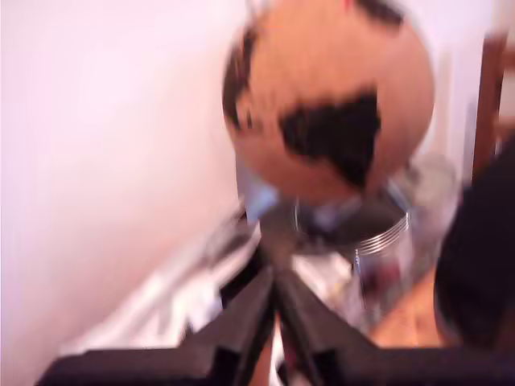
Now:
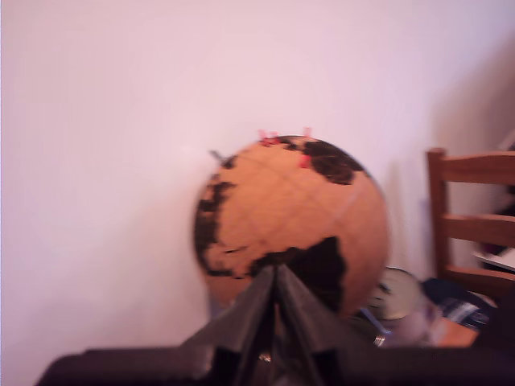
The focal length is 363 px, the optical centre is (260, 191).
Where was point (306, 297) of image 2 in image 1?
on the gripper
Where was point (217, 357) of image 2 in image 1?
on the gripper
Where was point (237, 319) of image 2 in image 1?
on the gripper
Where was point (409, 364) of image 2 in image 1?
on the gripper
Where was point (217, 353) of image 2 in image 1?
on the gripper
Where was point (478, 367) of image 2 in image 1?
on the gripper
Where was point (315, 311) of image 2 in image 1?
on the gripper
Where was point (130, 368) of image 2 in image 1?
on the gripper
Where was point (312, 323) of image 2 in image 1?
on the gripper
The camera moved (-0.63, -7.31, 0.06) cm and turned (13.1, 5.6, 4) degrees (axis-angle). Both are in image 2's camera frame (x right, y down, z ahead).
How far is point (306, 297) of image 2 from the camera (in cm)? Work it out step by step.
Match in image 1: it moves with the camera, so can't triangulate
Estimated depth ~ 10.3 cm
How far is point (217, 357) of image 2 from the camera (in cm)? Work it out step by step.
Match in image 1: it moves with the camera, so can't triangulate
Estimated depth ~ 6.0 cm
